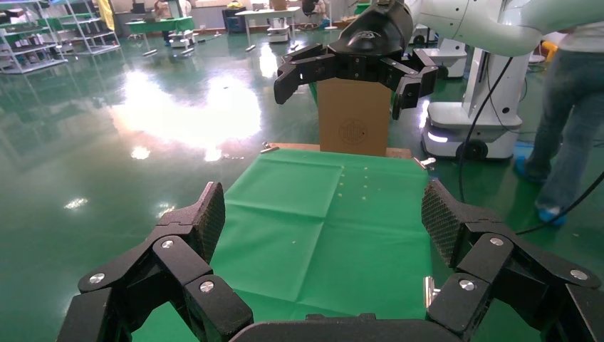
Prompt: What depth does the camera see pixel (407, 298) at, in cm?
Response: 64.2cm

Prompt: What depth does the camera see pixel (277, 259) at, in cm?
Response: 72.9cm

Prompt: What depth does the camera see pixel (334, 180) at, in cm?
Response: 100.9cm

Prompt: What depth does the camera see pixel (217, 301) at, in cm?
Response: 8.3cm

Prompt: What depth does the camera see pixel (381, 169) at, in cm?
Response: 107.3cm

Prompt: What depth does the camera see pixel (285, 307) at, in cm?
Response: 62.4cm

